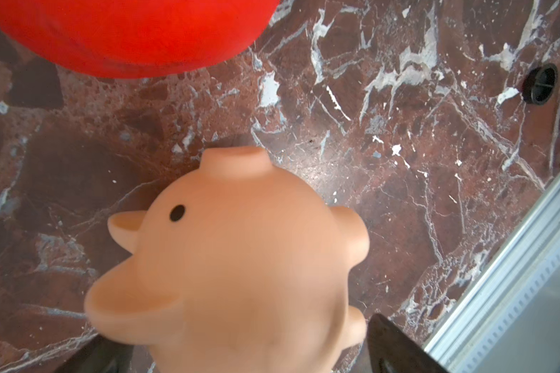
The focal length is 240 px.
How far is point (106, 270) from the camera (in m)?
0.161
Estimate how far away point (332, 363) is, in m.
0.088
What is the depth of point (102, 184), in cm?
14.6
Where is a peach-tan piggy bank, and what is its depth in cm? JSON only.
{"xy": [202, 241], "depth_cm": 8.1}
